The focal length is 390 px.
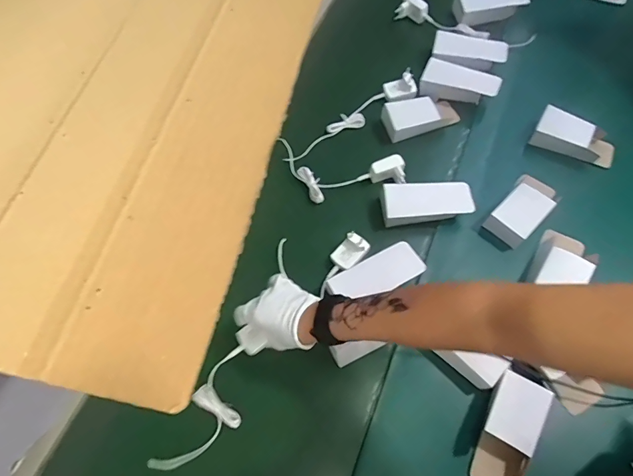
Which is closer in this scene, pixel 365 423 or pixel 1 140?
pixel 1 140

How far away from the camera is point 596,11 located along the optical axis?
884 millimetres

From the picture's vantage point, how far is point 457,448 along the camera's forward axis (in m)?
0.533

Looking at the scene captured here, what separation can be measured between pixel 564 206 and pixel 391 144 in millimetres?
336

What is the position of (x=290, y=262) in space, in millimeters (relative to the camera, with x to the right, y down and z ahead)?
(-44, 42, 668)

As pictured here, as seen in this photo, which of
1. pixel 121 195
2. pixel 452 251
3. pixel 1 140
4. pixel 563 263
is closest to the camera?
pixel 121 195

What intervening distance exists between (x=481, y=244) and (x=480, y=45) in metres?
0.437

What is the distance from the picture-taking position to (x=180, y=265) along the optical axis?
19.0 centimetres

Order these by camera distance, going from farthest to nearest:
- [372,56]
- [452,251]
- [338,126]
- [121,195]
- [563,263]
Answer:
[372,56] → [338,126] → [452,251] → [563,263] → [121,195]

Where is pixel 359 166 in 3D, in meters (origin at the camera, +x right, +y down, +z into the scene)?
(0.080, -0.133, 0.729)

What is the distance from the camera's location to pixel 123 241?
0.190 metres

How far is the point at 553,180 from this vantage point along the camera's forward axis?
2.348ft

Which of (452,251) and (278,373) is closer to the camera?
(278,373)

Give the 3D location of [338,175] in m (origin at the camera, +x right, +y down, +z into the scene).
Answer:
(0.041, -0.114, 0.719)

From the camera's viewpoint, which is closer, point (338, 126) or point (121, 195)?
point (121, 195)

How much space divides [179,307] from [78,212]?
70mm

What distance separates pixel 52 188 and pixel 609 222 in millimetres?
811

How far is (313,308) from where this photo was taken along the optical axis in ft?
1.592

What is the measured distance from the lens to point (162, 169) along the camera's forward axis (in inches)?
8.18

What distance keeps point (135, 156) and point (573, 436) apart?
26.88 inches

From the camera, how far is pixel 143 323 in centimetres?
17.7

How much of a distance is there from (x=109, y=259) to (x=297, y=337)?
32.0cm

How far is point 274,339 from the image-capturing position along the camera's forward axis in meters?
0.508
